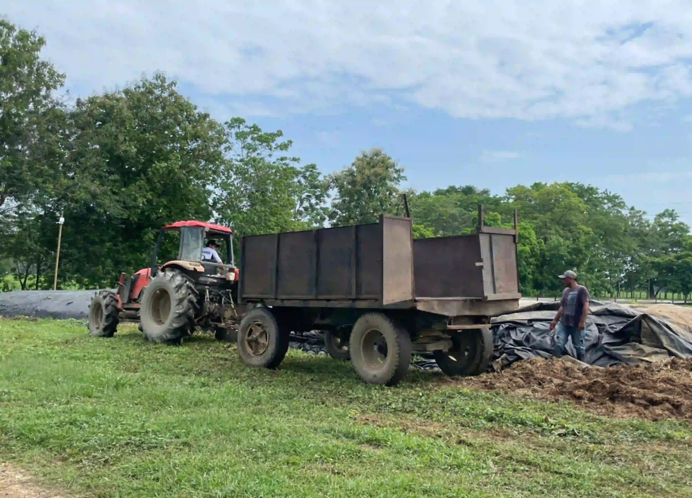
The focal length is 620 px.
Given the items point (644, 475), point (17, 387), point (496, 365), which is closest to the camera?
point (644, 475)

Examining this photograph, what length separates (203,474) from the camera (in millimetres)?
4355

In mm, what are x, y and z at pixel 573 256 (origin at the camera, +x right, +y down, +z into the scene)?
(16675, 515, 45594)

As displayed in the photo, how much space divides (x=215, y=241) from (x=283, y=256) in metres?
4.52

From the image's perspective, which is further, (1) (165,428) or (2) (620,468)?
(1) (165,428)

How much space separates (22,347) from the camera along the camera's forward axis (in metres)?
11.2

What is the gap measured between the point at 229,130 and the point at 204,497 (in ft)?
94.1

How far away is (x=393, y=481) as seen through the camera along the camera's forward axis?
420 centimetres

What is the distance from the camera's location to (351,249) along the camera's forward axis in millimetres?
8367

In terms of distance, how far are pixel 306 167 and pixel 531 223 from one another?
20.2m

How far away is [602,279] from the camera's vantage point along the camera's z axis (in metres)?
46.6

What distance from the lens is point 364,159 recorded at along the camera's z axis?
3406cm

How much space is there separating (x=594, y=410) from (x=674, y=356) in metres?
3.33

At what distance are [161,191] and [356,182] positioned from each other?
33.5ft

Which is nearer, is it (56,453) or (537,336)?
(56,453)

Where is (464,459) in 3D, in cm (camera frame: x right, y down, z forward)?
(90, 160, 474)

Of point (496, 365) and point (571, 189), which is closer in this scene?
point (496, 365)

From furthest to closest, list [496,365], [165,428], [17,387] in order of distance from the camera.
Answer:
1. [496,365]
2. [17,387]
3. [165,428]

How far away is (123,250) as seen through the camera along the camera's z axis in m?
28.4

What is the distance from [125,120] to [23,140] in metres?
4.21

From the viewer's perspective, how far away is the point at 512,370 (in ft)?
28.6

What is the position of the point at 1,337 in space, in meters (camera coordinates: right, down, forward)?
(-7.17, 1.85, 12.96)

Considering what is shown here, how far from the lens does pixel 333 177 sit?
1358 inches
